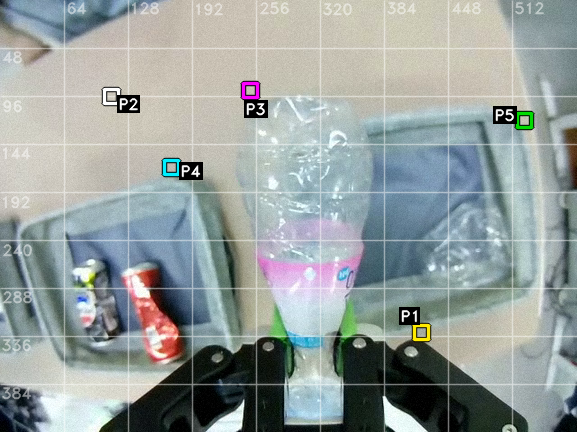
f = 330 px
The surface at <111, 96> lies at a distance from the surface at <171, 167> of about 6 inches.
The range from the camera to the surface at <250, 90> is 15 inches.
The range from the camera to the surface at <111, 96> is 16 inches.
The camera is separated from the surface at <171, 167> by 16 inches.
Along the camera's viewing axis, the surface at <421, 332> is 16 inches out.
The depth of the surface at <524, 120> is 15 inches.
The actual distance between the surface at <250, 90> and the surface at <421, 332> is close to 15 inches.
